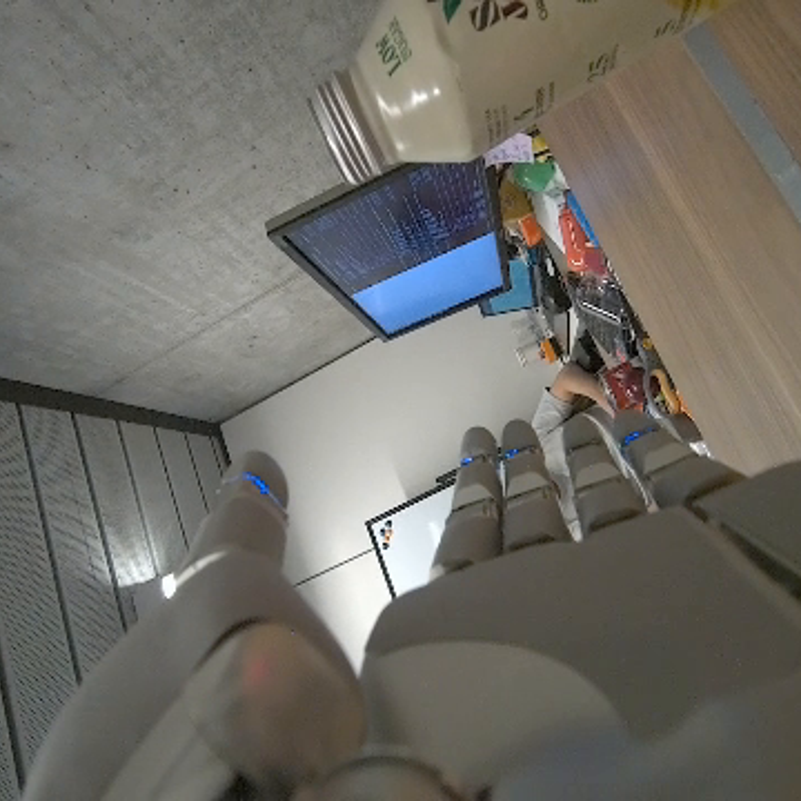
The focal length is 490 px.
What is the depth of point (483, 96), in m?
0.178
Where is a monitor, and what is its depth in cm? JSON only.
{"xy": [394, 241], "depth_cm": 93.6}
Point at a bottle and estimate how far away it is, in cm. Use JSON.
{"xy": [470, 65], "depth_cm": 17.1}
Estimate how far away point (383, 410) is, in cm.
239.8
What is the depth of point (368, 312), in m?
1.208
